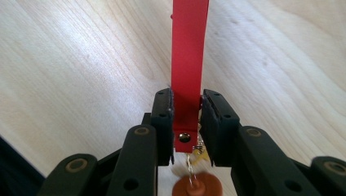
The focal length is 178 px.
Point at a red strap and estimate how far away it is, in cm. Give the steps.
Position in the image: (188, 49)
Opposite edges: (171, 74), (201, 77)
Span in the image = √((201 − 171)² + (77 − 74)²) = 30 px
Actual span ≈ 1.4 cm
Depth = focal length × actual span / span in the image = 178 × 1.4 / 30 = 8.3 cm
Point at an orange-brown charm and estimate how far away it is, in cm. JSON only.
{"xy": [196, 186], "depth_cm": 15.9}
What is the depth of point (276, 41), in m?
0.142
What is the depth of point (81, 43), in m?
0.139
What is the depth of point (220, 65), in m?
0.145
